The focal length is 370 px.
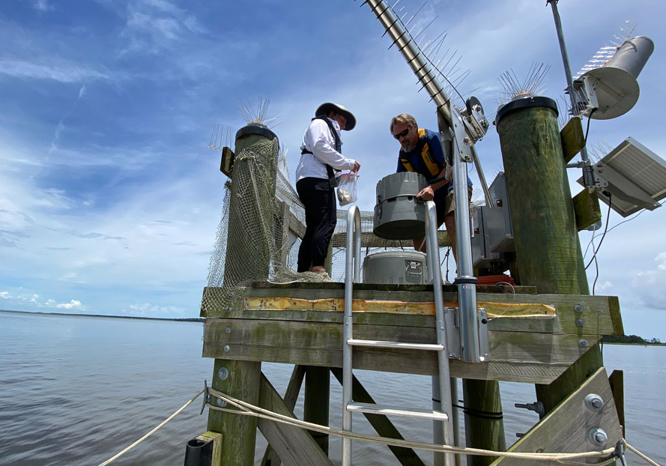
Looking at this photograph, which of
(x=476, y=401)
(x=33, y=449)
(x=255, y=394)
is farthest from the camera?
(x=33, y=449)

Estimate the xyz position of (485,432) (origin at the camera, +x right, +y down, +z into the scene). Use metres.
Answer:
(1.52, 2.00, 3.81)

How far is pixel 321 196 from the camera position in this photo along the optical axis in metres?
3.54

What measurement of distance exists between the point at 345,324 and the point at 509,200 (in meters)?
1.67

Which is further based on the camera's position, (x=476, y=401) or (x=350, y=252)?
(x=476, y=401)

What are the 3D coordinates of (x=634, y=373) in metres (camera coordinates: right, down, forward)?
(20.17, 9.41, 25.88)

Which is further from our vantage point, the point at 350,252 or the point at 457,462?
the point at 457,462

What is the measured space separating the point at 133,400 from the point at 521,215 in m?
10.7

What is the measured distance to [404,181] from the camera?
347 centimetres

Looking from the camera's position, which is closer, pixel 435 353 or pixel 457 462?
pixel 435 353

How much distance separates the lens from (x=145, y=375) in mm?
13833

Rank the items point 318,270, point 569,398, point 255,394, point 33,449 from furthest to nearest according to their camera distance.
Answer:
point 33,449 > point 318,270 > point 255,394 > point 569,398

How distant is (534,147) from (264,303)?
2407 millimetres

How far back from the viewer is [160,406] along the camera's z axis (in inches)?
366

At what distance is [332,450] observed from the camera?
6.87m

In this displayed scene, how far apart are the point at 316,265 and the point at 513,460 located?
1975 mm

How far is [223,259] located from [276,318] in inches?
34.4

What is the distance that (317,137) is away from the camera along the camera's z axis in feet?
11.5

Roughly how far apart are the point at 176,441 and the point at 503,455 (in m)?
6.71

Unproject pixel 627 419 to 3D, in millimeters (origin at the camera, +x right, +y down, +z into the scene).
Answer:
(8430, 5337, 11088)

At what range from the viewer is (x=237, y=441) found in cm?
262

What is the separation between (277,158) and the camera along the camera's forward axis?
3374 mm

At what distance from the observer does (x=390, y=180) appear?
3.53 meters
